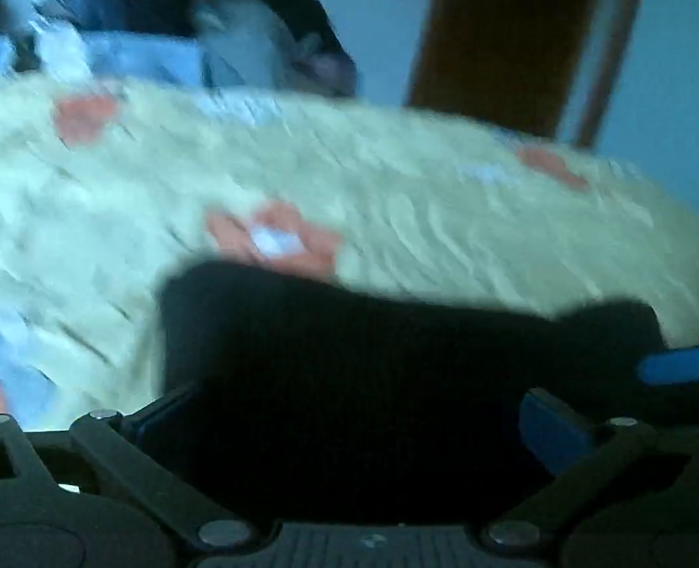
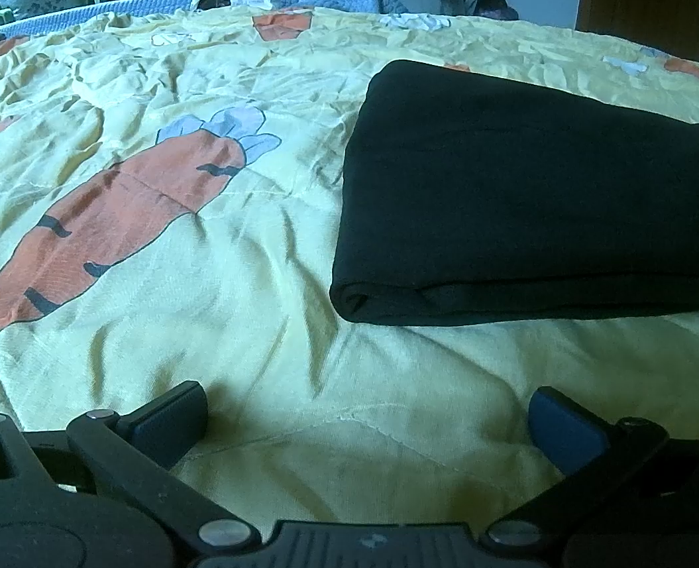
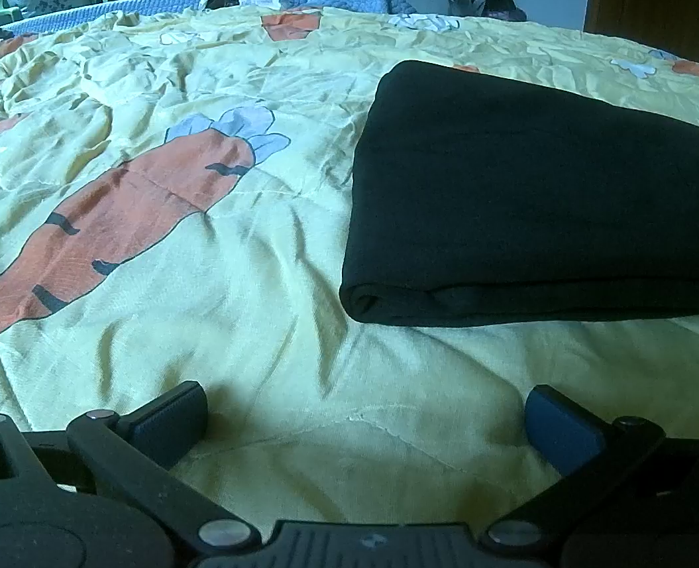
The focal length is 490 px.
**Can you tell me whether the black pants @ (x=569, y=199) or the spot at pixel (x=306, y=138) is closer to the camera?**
black pants @ (x=569, y=199)

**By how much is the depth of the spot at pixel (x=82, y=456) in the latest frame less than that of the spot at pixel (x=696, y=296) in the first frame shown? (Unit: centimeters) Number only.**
29.5

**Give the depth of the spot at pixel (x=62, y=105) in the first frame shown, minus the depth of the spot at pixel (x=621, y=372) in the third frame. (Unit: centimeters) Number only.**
32.7

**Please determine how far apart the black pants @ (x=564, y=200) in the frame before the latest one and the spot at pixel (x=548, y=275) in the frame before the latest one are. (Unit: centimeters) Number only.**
5.6

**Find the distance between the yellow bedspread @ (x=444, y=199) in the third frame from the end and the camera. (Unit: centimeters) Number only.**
43.2

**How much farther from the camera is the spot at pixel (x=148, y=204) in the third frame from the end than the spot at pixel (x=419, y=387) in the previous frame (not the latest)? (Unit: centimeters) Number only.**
18.5

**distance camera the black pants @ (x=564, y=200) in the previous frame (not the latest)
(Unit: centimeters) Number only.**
19.9

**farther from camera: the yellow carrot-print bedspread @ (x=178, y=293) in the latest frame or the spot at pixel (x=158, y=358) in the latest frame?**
yellow carrot-print bedspread @ (x=178, y=293) in the latest frame

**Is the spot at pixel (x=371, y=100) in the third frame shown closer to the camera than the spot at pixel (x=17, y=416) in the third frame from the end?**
no

